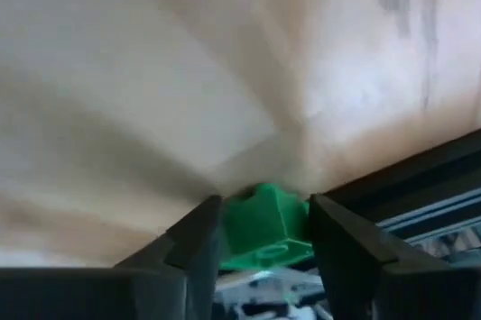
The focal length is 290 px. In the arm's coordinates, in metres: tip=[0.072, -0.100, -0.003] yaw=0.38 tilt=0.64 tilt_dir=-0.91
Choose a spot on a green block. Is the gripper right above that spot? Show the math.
Green block: pixel (263, 227)
Where the gripper would land: (262, 209)
Offset right in the image ≈ -0.002 m
Offset up in the image ≈ 0.004 m
Image right, in the arm's axes = (cos(yaw), sin(yaw)) = (cos(0.38), sin(0.38)) = (0.929, 0.371)
Image up, in the arm's axes = (-sin(yaw), cos(yaw)) = (-0.371, 0.929)
Move = offset right · image right + offset up · image up = -0.002 · (0.929, 0.371) + 0.004 · (-0.371, 0.929) = (-0.003, 0.003) m
Target = tip + move = (0.072, -0.100) + (-0.003, 0.003) = (0.069, -0.097) m
Length of the move = √((-0.003)² + 0.003²) = 0.004 m
Lined up (within 0.02 m)? 0.004 < 0.02, so yes
